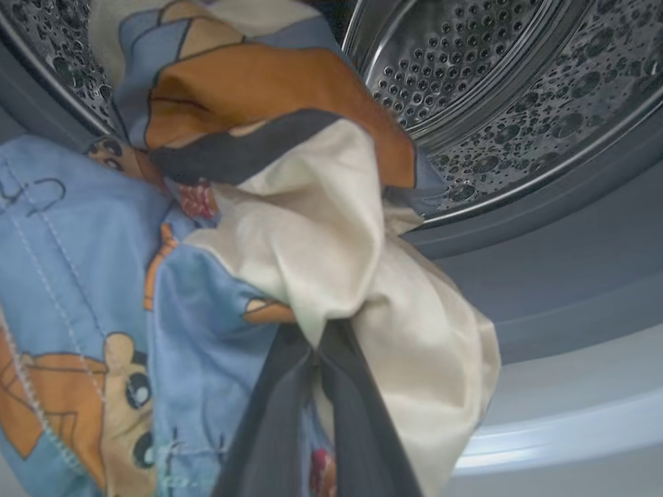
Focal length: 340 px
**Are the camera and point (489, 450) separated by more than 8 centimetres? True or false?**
true

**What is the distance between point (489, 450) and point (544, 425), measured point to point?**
About 3.0 centimetres, straight-line.

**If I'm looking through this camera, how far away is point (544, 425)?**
Depth: 16.7 centimetres.

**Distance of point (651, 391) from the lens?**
Looks like 15.0 centimetres.

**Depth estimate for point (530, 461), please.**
17.1 centimetres or so.

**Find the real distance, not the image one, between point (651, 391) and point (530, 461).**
approx 6.4 centimetres

